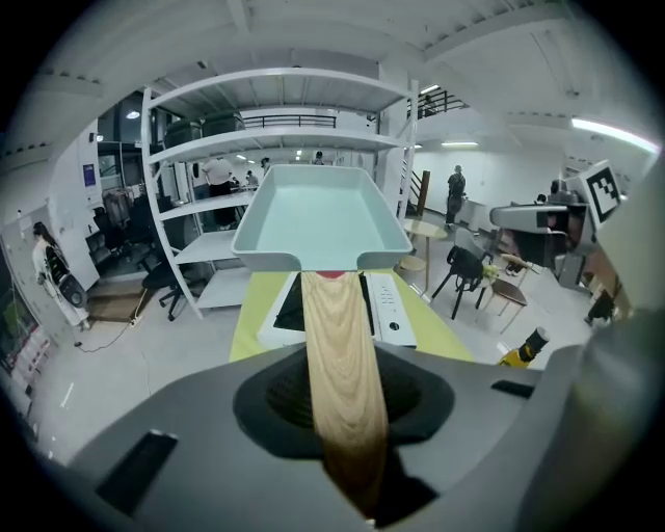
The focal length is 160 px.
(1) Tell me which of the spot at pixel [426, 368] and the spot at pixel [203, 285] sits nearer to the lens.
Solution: The spot at pixel [426, 368]
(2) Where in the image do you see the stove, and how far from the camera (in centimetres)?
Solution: [391, 313], 35 cm
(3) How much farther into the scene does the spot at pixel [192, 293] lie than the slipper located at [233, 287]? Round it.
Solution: The camera can't see the slipper from here.
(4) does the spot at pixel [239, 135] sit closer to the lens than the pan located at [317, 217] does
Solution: No
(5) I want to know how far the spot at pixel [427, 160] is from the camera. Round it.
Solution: About 447 cm
